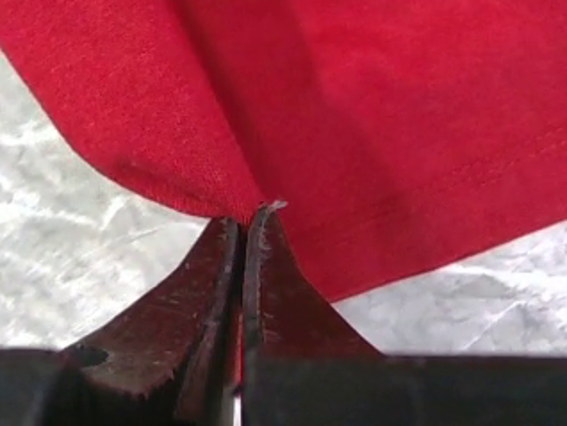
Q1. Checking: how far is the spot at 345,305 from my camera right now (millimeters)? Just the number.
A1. 222

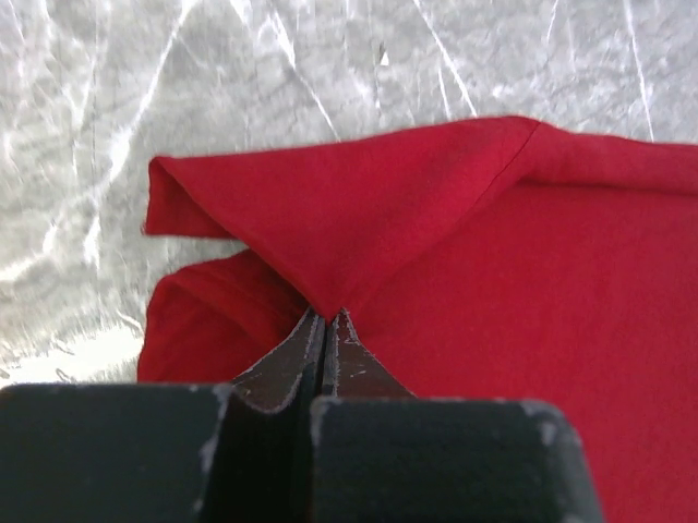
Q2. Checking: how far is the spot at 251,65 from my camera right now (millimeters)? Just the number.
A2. 223

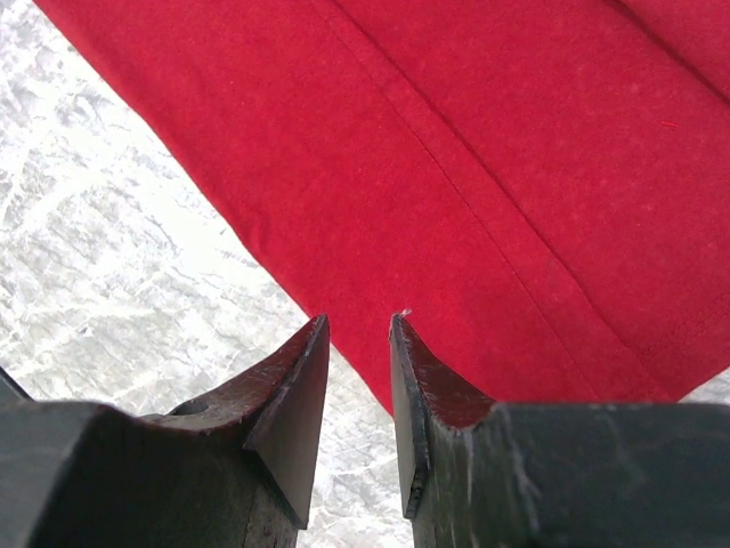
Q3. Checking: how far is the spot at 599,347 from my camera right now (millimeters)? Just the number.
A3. 206

